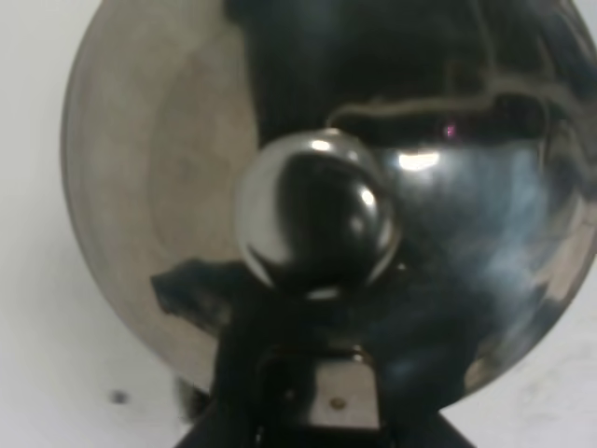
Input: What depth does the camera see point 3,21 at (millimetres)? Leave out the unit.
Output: 251
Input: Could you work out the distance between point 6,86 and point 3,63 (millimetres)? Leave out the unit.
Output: 10
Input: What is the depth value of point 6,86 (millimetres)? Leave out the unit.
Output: 254
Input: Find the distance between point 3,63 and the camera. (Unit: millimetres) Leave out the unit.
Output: 253
